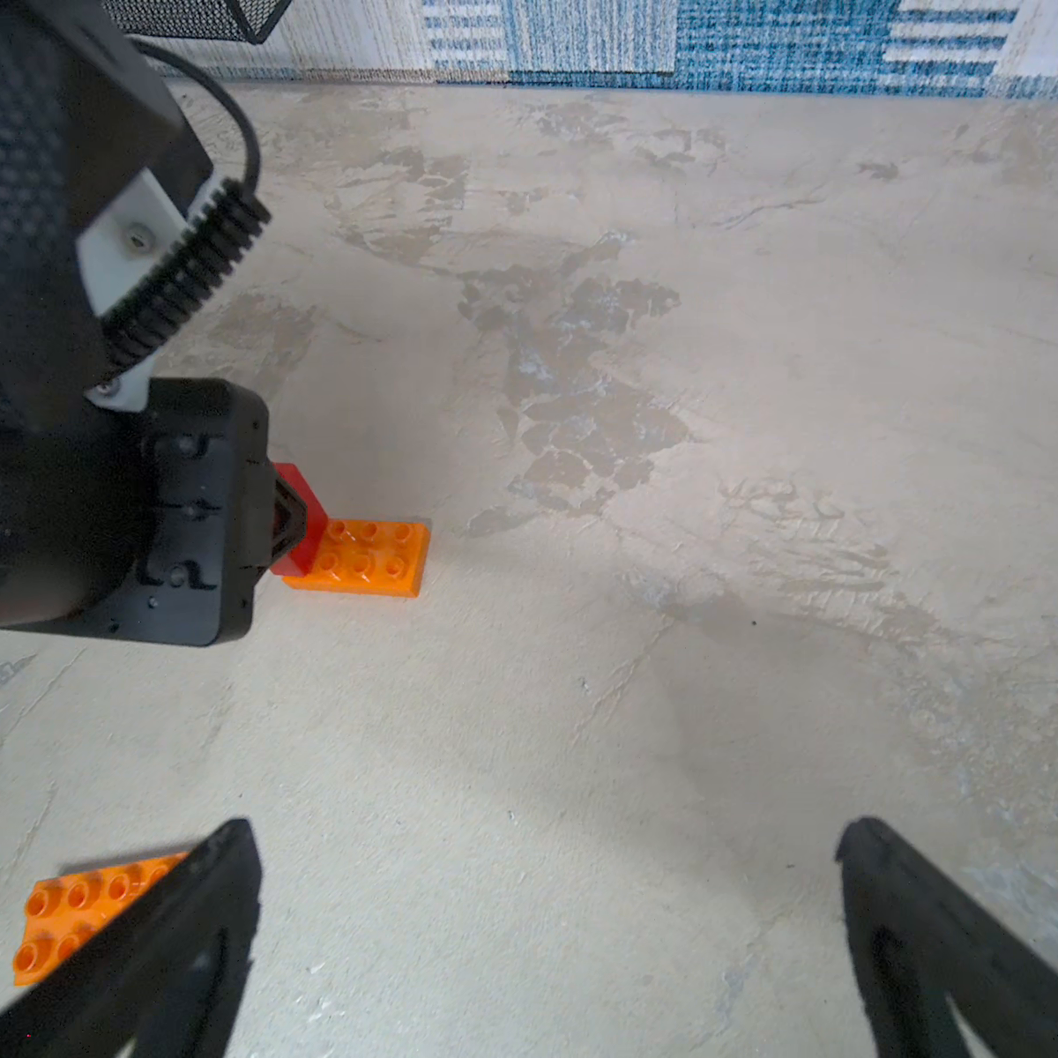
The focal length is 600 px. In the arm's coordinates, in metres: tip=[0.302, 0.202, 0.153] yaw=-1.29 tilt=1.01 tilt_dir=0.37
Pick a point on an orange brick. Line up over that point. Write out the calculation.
Orange brick: at (370, 560)
Going straight down, the gripper lands at: (604, 888)
Offset right in the image ≈ -0.102 m
Offset up in the image ≈ 0.119 m
Image right, in the arm's axes = (cos(yaw), sin(yaw)) = (cos(-1.29), sin(-1.29)) = (0.277, -0.961)
Image up, in the arm's axes = (-sin(yaw), cos(yaw)) = (0.961, 0.277)
Move = offset right · image right + offset up · image up = -0.102 · (0.277, -0.961) + 0.119 · (0.961, 0.277) = (0.086, 0.131) m
New position = tip + move = (0.302, 0.202) + (0.086, 0.131) = (0.388, 0.333) m
Distance to move = √(0.086² + 0.131²) = 0.157 m
Lined up before moving (within 0.02 m)? 0.157 ≥ 0.02, so no
